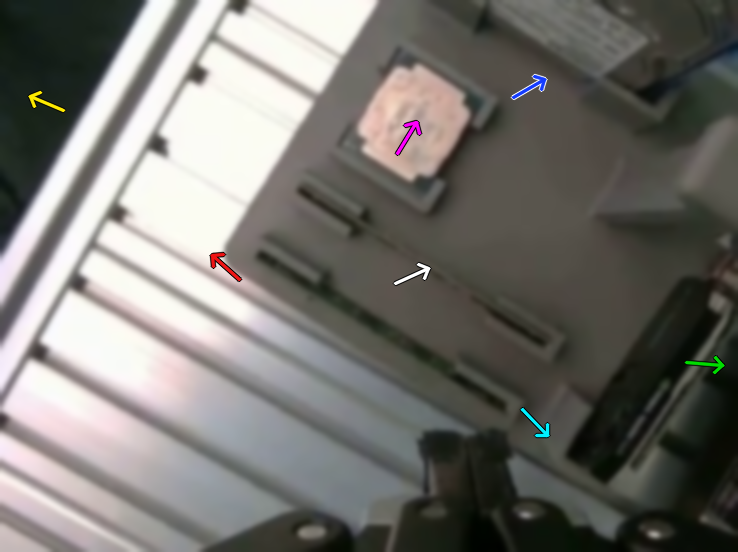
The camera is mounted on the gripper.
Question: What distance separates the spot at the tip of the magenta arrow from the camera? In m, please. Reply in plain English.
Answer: 0.342 meters from the camera.

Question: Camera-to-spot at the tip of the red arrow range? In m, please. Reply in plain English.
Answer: Close to 0.375 meters.

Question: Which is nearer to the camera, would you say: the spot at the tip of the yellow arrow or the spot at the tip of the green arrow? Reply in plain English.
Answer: The closer one is the spot at the tip of the green arrow.

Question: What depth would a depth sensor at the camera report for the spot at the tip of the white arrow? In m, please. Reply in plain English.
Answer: I'd estimate 0.357 meters.

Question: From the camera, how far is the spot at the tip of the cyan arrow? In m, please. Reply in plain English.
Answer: The depth is 0.350 meters.

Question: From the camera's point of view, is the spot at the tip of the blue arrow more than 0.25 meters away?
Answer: Yes.

